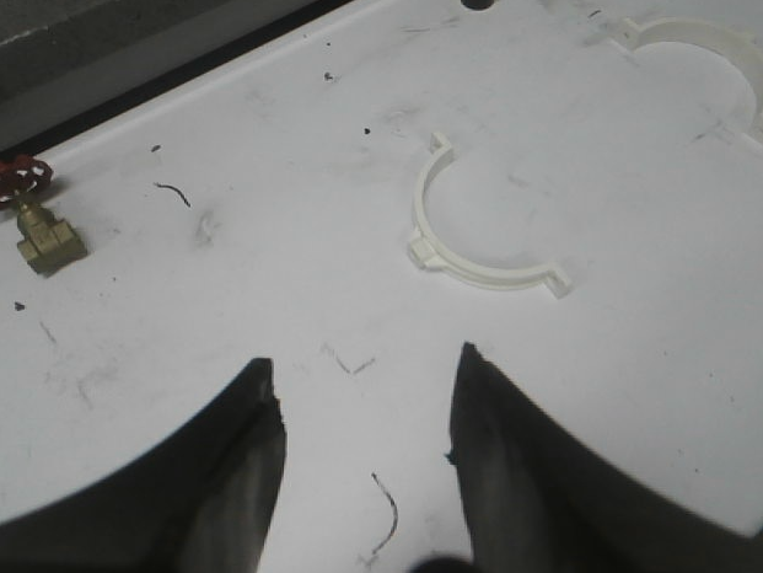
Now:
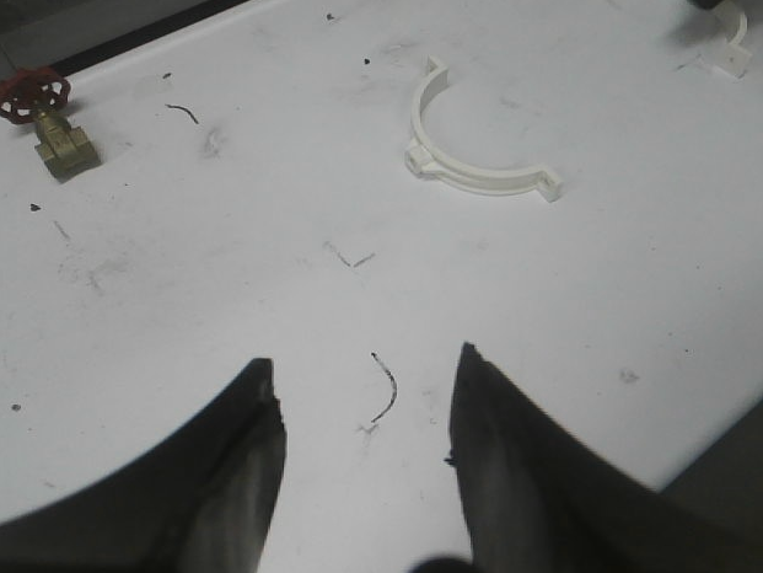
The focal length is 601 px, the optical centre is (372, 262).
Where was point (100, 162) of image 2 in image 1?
[86, 253]
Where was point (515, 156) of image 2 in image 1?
[522, 244]
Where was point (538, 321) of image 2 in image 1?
hidden
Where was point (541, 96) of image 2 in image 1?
[550, 172]
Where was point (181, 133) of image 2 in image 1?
[171, 217]
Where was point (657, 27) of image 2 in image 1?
[674, 89]
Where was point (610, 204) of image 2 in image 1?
[621, 302]
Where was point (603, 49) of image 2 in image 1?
[616, 116]
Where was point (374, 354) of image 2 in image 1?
[374, 475]
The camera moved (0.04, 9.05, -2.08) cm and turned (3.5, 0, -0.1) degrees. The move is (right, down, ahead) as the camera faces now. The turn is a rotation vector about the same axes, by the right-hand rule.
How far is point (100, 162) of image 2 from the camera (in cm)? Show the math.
In image 1: (86, 253)
Lens distortion: small
Without the rotation = (86, 253) rotated by (-3.5, 0, 0.1) degrees = (86, 289)
Disparity in y = 289 - 162 = 127 px
Pixels from centre = 289 - 262 = 27 px
Depth = (focal length * move down - pixels from centre * move ahead) / disparity = (601 * 9.05 - 27 * (-2.08)) / 127 = (5439.05 - (-56.16)) / 127 = 5495.21 / 127 = 43.3 cm
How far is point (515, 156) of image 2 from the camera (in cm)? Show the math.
In image 1: (522, 244)
Lens distortion: small
Without the rotation = (522, 244) rotated by (-3.5, 0, 0.1) degrees = (522, 281)
Disparity in y = 281 - 156 = 125 px
Pixels from centre = 281 - 262 = 19 px
Depth = (focal length * move down - pixels from centre * move ahead) / disparity = (601 * 9.05 - 19 * (-2.08)) / 125 = (5439.05 - (-39.52)) / 125 = 5478.57 / 125 = 43.8 cm
